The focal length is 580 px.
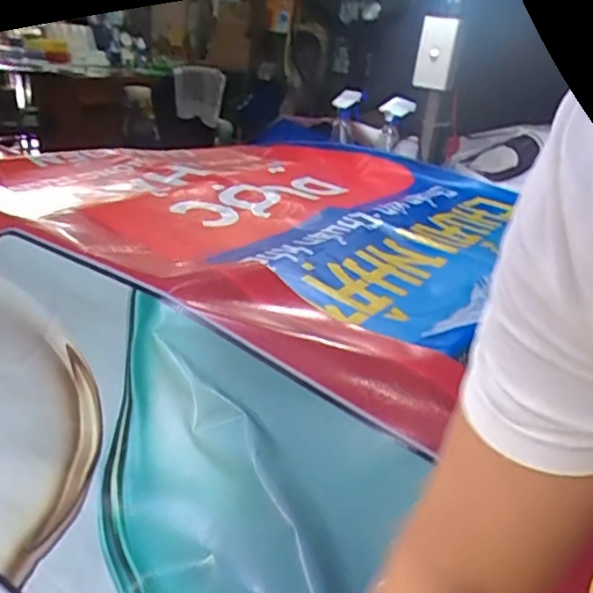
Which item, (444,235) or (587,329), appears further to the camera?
(444,235)

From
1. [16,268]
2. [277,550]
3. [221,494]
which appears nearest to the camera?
[277,550]

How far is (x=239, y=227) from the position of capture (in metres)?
0.857

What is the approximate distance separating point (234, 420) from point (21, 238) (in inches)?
13.60

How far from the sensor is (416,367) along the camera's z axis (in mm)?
554

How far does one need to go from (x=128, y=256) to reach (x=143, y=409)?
200mm

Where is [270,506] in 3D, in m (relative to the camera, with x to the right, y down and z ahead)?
(-0.021, 0.170, 0.467)

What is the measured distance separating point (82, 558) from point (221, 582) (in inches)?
4.19

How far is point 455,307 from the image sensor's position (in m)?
0.687

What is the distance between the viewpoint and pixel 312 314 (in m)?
0.607

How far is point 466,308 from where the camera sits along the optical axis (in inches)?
26.82

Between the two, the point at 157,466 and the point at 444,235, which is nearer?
the point at 157,466

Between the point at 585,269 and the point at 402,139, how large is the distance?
3.623 ft

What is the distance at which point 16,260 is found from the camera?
2.141 ft

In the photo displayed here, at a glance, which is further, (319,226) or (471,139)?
(471,139)

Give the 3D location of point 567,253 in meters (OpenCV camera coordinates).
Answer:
(0.097, -0.015, 0.208)

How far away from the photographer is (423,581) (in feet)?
0.904

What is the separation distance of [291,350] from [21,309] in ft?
0.995

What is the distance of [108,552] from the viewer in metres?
0.443

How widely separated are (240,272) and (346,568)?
0.319m

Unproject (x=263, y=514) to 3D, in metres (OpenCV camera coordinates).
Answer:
(-0.026, 0.176, 0.464)

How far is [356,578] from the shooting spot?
41.5cm

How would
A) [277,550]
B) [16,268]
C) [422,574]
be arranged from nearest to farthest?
[422,574]
[277,550]
[16,268]
